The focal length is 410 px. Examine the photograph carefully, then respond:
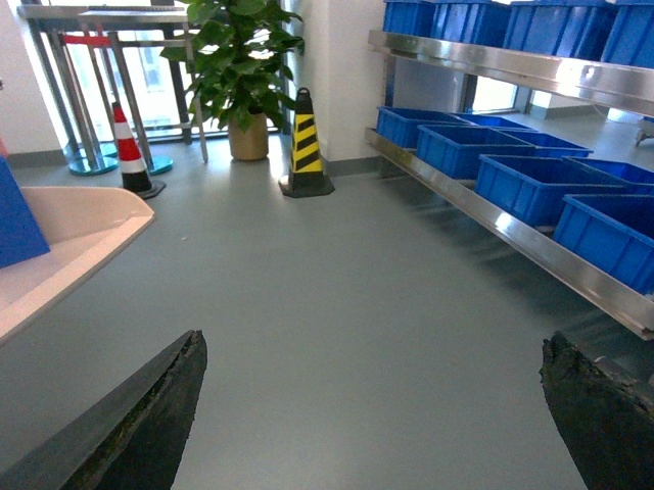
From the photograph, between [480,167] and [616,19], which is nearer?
[616,19]

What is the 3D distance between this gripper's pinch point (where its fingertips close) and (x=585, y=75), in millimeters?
1398

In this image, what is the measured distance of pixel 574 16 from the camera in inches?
49.08

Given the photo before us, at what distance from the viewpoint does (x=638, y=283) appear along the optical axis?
3.858ft

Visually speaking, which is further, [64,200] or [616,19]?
[616,19]

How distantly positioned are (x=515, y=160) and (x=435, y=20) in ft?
2.439

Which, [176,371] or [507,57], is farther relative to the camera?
[507,57]

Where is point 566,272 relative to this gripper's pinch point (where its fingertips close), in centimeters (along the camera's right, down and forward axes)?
(75.8, 4.1, 124.7)

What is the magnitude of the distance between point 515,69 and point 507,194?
460mm

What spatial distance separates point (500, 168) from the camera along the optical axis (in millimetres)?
1645

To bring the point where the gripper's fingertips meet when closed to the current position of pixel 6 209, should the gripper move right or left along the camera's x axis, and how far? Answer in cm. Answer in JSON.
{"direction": "left", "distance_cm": 25.2}

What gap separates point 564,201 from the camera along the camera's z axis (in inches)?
60.25

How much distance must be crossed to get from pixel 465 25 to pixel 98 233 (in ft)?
5.796

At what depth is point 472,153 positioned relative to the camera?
6.240 feet

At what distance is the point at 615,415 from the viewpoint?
0.074 meters

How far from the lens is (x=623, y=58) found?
111.2 cm

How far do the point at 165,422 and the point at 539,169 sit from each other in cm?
207.5

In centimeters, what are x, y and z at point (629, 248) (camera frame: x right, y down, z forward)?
(86.6, -1.2, 119.4)

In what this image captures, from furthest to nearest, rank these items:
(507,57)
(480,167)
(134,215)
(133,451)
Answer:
1. (480,167)
2. (507,57)
3. (134,215)
4. (133,451)

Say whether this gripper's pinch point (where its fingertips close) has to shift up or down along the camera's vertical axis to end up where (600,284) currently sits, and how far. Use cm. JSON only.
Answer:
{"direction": "down", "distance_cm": 7.4}

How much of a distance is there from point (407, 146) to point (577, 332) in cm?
129.4

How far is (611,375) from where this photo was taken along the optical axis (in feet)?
0.323

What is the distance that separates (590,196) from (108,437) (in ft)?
5.423

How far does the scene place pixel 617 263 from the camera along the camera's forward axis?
4.037 feet

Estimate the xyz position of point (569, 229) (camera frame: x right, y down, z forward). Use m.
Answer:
(0.801, -0.080, 1.389)

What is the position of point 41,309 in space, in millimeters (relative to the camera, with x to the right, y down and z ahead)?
(-176, 34, 243)

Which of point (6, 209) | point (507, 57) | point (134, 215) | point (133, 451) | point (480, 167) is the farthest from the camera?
point (480, 167)
